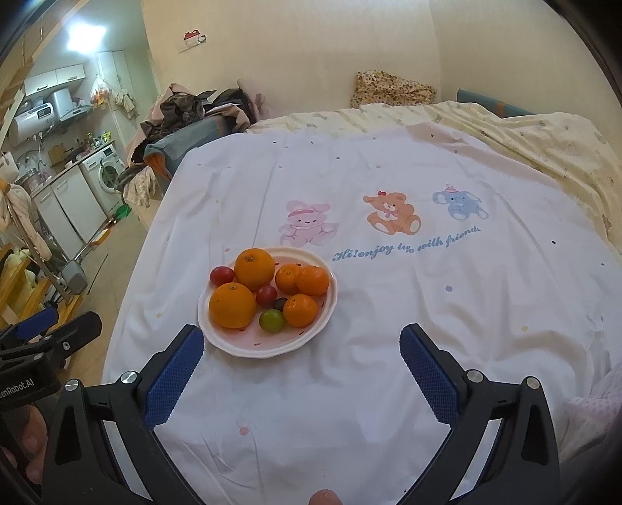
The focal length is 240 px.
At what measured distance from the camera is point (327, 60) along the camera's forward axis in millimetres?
1212

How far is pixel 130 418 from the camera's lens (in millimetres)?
44

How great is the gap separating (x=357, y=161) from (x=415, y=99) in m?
1.254

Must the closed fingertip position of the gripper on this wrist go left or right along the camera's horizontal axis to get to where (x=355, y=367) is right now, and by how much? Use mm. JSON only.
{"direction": "right", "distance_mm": 58}

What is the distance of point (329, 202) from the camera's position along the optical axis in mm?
496

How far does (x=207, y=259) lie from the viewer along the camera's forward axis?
1.354 feet

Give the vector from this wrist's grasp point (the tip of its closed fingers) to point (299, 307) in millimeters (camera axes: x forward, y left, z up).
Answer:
(158, 4, -23)

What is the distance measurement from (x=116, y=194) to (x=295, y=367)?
2.966 metres

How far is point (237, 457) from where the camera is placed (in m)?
0.169

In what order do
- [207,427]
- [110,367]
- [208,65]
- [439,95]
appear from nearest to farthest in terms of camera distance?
[207,427] → [110,367] → [208,65] → [439,95]

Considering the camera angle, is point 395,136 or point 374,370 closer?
point 374,370

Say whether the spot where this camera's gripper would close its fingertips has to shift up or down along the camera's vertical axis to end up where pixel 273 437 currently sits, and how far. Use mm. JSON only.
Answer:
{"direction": "down", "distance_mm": 139}

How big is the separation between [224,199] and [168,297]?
11.83 inches

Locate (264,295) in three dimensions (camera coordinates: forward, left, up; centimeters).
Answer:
(32.5, 5.1, -5.0)

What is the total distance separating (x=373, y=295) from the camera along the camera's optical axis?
12.13 inches

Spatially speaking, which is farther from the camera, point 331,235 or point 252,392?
point 331,235

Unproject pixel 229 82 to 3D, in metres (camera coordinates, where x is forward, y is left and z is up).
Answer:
(1.259, 0.488, 1.203)

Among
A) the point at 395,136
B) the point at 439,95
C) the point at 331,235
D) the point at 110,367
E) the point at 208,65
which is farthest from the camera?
the point at 439,95

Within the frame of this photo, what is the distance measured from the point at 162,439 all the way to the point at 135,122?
3.513 m

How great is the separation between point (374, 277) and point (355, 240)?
0.087 m

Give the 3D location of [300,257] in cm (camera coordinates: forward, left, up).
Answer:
(37.7, 0.1, 0.1)

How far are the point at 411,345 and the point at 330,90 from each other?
1.754 metres

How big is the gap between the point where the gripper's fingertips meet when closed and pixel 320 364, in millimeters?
152

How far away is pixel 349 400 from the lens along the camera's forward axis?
211 mm

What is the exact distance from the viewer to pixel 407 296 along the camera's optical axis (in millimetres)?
295

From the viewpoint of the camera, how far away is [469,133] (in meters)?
0.673

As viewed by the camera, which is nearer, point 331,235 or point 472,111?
point 331,235
